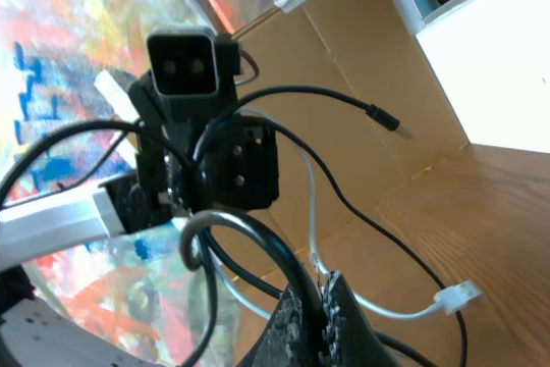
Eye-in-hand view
The white plug, length end to end? -> ~5.8 centimetres
Quick one: depth of the white plug? -> ~49.5 centimetres
